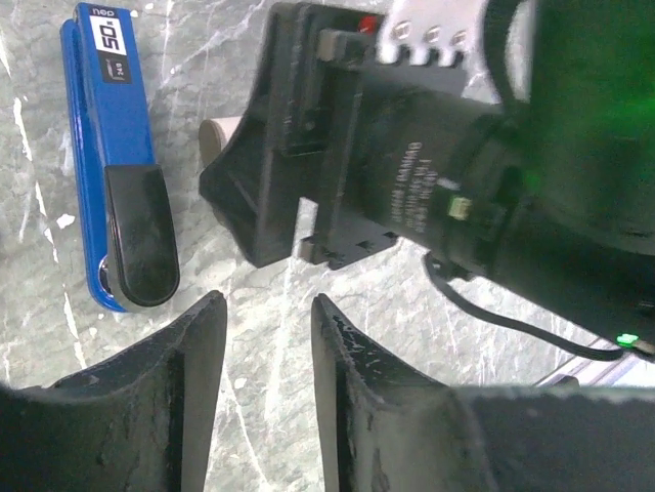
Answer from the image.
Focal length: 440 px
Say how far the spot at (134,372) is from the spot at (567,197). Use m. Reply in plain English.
I get 0.098 m.

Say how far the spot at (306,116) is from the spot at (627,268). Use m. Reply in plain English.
I get 0.106 m.

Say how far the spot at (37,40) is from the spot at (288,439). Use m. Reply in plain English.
I get 0.280 m.

